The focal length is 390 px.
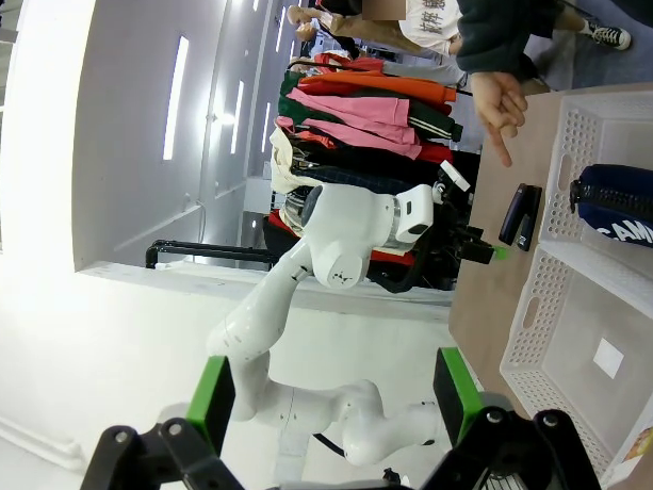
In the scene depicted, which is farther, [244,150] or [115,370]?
[244,150]

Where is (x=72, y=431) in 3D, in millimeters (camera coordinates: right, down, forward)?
(-1686, 1235, 1965)

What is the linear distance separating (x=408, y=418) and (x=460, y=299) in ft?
1.06

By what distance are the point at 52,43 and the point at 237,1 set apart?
284.1cm

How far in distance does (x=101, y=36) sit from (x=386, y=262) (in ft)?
6.77

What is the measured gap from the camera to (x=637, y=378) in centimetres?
32.7

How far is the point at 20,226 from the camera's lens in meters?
1.68

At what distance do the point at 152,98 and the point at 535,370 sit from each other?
2.79 m

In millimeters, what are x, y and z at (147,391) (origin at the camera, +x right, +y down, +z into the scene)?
(-998, 813, 1894)

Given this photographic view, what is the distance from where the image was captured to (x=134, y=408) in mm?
1919

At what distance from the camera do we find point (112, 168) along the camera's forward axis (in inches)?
82.35

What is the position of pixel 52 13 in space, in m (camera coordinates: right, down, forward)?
(-1.487, -1.263, 1.441)

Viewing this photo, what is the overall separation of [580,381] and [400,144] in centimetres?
144.0

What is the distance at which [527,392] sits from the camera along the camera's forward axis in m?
0.48

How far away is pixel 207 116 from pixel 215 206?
1121 millimetres

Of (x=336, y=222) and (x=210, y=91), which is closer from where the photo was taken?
(x=336, y=222)

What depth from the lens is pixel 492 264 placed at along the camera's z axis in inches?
30.45

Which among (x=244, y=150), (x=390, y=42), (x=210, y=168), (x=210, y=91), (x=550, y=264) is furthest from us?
(x=244, y=150)

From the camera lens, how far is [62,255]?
1.73m

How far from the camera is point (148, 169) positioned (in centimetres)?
258.9

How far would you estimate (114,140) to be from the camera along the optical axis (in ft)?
6.72

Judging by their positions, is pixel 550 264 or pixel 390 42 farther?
pixel 390 42

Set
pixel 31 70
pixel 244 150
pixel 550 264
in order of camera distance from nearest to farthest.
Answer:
pixel 550 264, pixel 31 70, pixel 244 150
